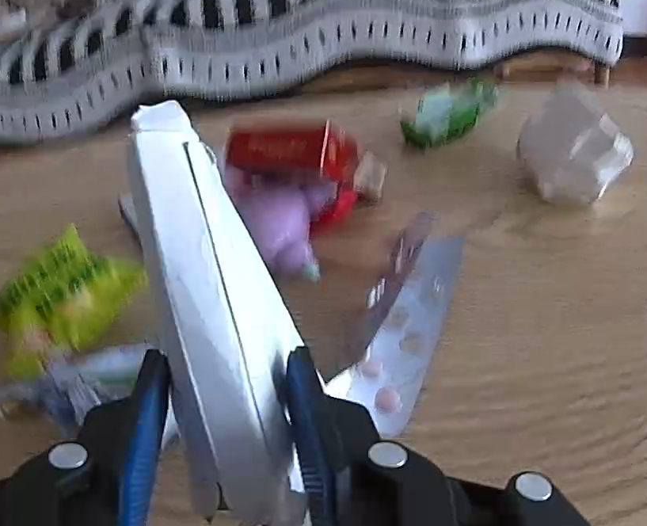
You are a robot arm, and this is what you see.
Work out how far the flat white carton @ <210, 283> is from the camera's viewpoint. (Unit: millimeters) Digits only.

121

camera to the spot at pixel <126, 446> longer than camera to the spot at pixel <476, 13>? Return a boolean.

False

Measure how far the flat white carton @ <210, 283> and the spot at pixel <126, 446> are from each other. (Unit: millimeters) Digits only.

51

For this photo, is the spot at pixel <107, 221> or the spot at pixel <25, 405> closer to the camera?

spot at pixel <25, 405>

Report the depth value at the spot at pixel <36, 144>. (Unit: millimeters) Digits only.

900

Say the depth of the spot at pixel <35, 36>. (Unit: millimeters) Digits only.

877

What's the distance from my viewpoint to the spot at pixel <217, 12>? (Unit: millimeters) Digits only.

835

